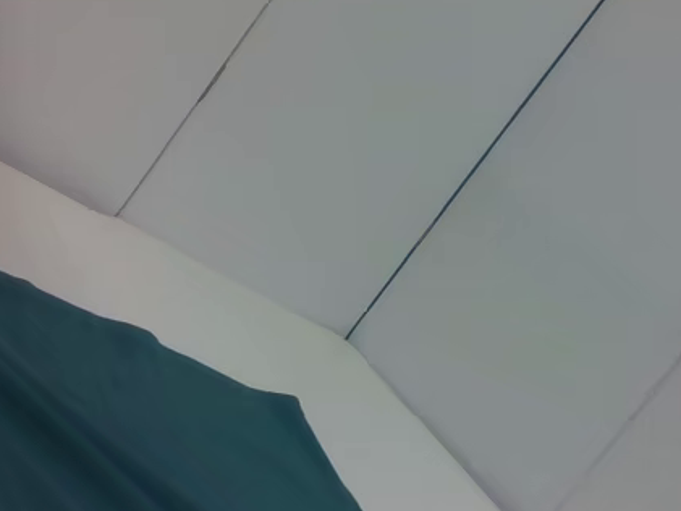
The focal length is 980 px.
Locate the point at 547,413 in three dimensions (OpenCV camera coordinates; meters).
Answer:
(0.222, 0.170, 1.051)

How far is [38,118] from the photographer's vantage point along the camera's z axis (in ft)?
3.053

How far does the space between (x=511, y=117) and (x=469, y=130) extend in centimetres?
6.0

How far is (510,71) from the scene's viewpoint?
1.174 m

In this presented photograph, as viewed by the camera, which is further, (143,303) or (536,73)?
(536,73)

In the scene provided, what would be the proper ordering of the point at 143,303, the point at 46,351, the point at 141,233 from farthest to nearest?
the point at 141,233, the point at 143,303, the point at 46,351

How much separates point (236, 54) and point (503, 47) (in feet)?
1.088

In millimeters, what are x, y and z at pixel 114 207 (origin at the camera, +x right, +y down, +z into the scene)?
(-230, -48, 1013)

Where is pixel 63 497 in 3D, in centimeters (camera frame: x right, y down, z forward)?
(-13.5, 11.8, 48.1)

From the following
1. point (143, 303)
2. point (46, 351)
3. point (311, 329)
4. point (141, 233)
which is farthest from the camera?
point (311, 329)

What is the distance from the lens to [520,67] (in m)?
1.175

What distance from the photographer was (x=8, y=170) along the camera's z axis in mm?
910

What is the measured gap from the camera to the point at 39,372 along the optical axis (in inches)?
22.87

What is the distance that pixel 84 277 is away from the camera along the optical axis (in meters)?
0.794

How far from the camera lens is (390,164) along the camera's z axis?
45.63 inches

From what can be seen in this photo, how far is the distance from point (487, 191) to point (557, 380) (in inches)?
10.34

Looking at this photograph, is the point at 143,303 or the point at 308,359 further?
the point at 308,359

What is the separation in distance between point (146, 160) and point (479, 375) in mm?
441

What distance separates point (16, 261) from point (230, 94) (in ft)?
1.163

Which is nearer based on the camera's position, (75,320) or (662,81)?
(75,320)

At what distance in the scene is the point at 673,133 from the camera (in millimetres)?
1057

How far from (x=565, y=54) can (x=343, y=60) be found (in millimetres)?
296

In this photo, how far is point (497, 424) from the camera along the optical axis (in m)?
1.087
